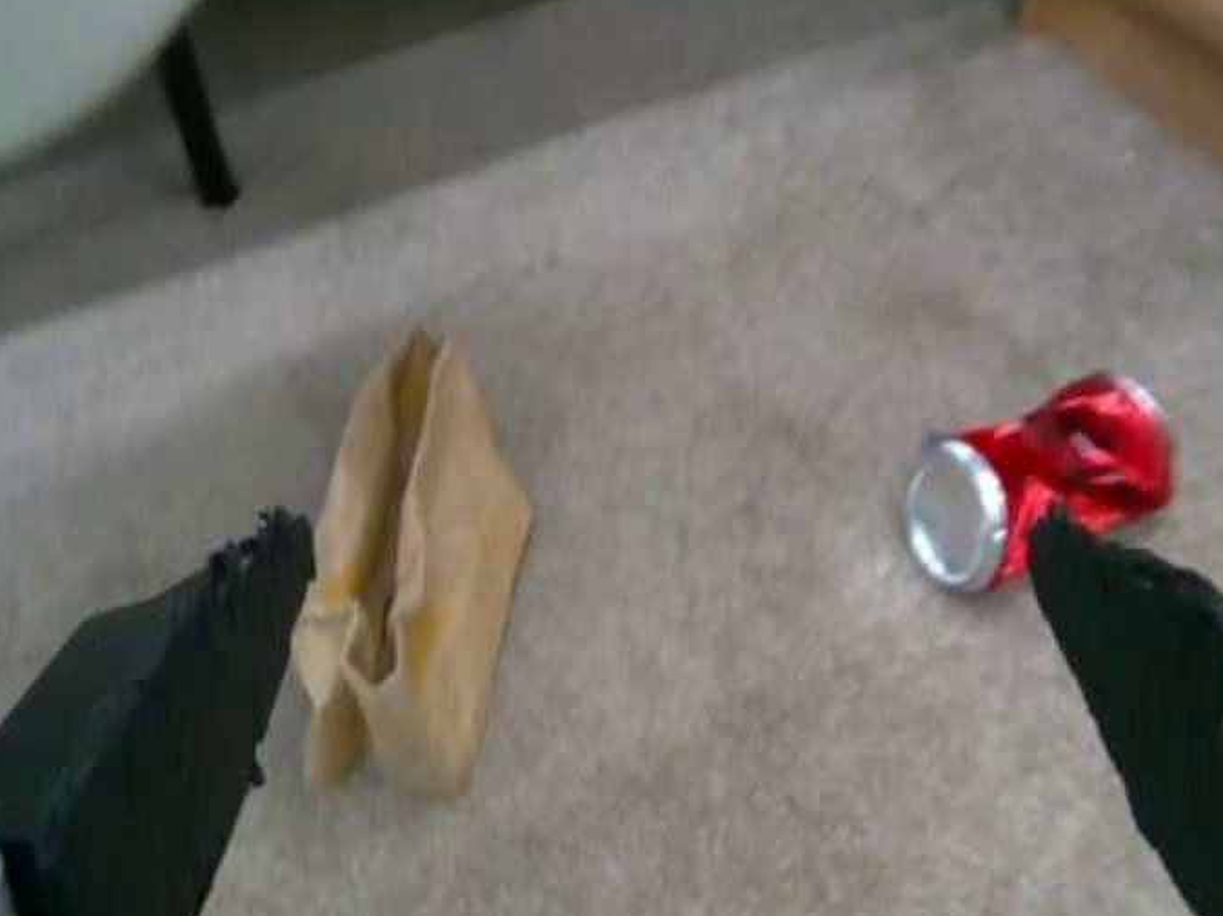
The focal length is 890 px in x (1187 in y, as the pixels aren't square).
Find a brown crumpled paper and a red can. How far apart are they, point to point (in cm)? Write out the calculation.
Brown crumpled paper: pixel (411, 575), depth ≈ 37.2 cm
Red can: pixel (1038, 477), depth ≈ 39.8 cm
Offset across the image ≈ 27.8 cm
Depth offset = 39.8 - 37.2 = 2.6 cm
Total distance = √(offset across the image² + depth offset²) = √(27.8² + 2.6²) = 27.9 cm
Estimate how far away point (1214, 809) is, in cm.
8.9
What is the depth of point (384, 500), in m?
0.397
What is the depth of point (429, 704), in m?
0.358
